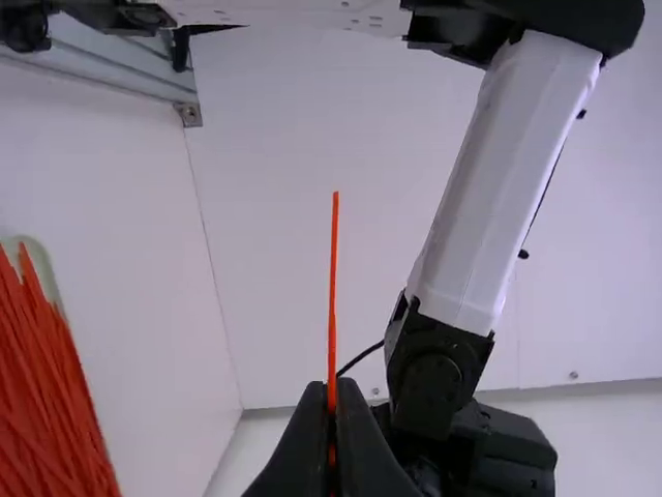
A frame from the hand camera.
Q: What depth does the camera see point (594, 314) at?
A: ~78.0 centimetres
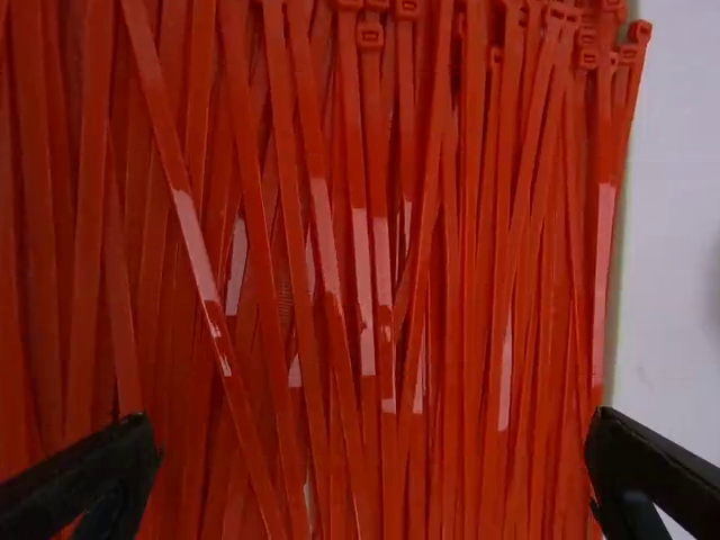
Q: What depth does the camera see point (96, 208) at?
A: ~11.6 centimetres
